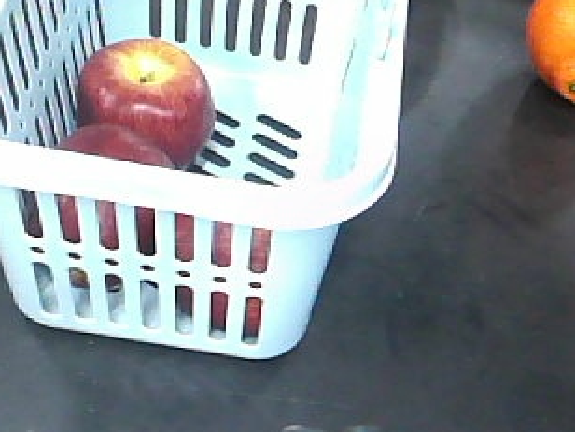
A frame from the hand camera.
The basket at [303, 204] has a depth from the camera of 358 mm.
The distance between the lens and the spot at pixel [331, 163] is 549 mm.
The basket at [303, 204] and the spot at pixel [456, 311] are 194 mm apart.
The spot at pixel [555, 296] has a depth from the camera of 534 mm.
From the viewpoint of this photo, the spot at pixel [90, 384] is 467 mm away.
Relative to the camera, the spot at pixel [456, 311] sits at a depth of 519 mm.
